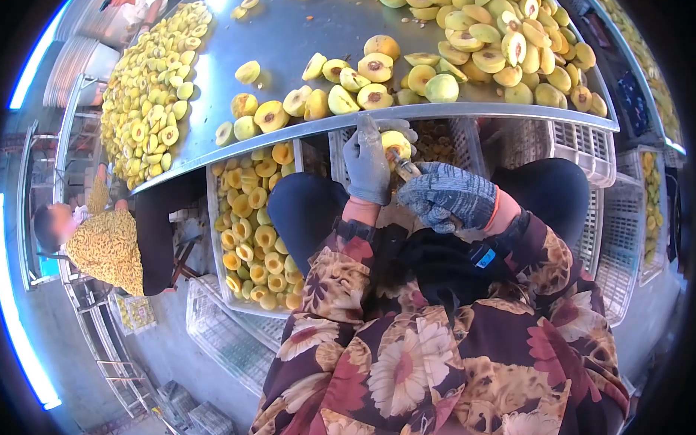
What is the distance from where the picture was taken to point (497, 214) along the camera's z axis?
0.754 ft

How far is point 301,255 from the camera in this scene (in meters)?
0.37

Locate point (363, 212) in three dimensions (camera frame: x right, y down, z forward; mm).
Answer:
(20, -7, 304)

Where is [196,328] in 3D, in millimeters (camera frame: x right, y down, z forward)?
(-699, 512, 799)

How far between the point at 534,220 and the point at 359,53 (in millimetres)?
431

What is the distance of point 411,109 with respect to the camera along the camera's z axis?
319mm

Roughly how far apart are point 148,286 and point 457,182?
1100 millimetres

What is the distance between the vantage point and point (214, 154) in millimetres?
429

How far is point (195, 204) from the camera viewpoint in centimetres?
97.4

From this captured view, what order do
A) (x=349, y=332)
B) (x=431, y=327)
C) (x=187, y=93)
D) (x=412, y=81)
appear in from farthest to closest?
(x=187, y=93), (x=412, y=81), (x=349, y=332), (x=431, y=327)

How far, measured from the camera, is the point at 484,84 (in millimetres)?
333

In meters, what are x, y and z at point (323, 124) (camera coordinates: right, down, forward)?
(-0.040, -0.155, 0.361)

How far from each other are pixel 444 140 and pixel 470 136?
0.18 metres

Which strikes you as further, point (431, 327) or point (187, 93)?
point (187, 93)

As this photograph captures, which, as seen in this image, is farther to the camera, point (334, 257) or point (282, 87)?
point (282, 87)

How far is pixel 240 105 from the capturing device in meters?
0.40

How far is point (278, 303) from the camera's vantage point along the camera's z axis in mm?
637

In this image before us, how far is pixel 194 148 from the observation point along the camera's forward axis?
51.9 centimetres

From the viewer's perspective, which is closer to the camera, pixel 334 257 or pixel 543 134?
pixel 334 257

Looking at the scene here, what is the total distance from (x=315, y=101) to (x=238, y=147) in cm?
18.8

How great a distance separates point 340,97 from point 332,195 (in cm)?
16.3

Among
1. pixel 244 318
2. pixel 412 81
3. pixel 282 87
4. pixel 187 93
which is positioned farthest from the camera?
pixel 244 318

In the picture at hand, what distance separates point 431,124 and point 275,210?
1.877 ft
